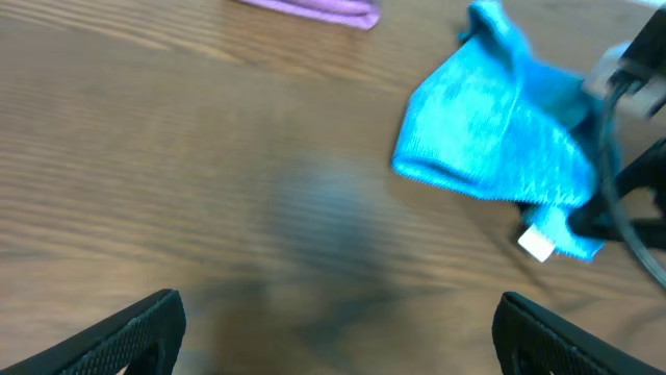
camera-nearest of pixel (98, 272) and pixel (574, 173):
Pixel (98, 272).
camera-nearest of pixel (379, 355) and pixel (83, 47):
Pixel (379, 355).
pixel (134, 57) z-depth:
259 millimetres.
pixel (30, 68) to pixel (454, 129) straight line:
310 millimetres.
